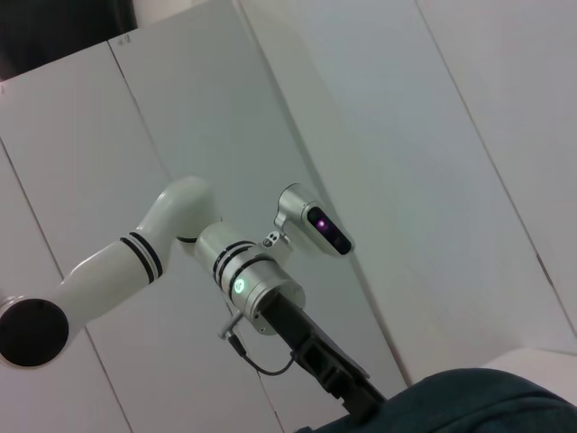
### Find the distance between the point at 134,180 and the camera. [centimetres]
The point at 134,180 sits about 146 centimetres away.

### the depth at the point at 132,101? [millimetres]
Somewhere near 1474 millimetres.

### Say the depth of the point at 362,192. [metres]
Estimated at 1.21 metres.

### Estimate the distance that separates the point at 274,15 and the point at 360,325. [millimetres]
It's about 829 millimetres.

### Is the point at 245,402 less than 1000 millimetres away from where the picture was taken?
no

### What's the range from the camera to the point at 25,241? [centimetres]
141 centimetres or so.

